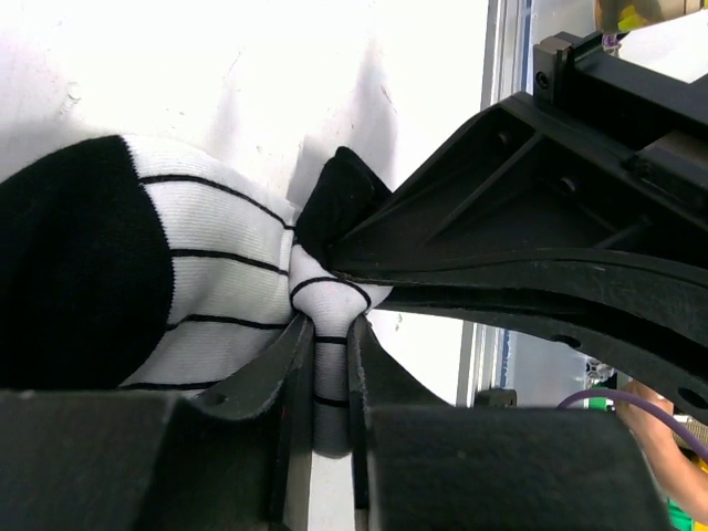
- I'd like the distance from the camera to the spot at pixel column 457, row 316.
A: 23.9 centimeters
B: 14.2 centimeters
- B
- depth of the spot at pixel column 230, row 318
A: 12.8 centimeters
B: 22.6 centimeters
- A
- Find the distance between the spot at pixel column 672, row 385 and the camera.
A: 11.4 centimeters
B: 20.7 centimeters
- A
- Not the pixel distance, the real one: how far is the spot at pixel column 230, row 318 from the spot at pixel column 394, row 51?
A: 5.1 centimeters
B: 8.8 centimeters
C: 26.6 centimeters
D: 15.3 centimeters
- D
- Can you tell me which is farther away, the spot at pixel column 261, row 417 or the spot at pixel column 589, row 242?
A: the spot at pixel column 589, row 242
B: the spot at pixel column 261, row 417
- A
